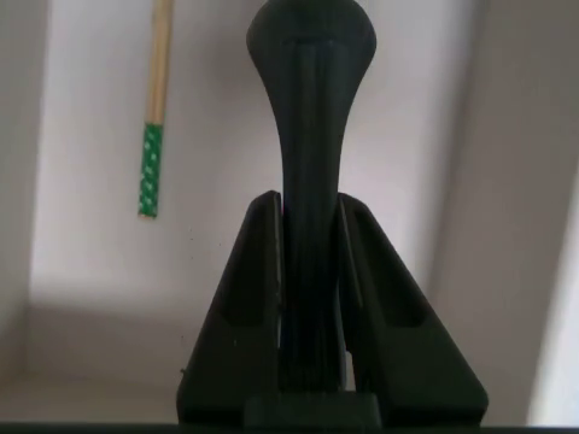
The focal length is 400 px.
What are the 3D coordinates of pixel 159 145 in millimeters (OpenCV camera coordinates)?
(-88, -49, 265)

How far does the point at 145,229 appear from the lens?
0.28 m

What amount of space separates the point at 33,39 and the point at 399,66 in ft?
0.79

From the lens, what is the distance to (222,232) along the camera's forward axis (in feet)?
0.92

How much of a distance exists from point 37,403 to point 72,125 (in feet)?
0.67

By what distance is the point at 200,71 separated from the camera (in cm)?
25.7

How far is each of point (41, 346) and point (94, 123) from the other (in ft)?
0.61

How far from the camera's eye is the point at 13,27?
232 millimetres

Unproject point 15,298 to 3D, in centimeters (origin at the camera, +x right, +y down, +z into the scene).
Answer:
(-20.2, 6.0, 28.2)

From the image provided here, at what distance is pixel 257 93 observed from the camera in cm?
26.0

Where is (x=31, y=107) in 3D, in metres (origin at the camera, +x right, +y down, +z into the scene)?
(-0.176, -0.075, 0.262)

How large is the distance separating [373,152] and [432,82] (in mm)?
59

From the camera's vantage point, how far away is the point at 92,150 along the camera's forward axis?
0.878 ft

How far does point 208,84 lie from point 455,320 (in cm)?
22.2

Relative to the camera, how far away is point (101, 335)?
1.003 ft

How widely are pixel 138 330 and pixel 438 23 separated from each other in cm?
30.7

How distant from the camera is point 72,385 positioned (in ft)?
1.00

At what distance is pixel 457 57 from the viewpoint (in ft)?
0.85
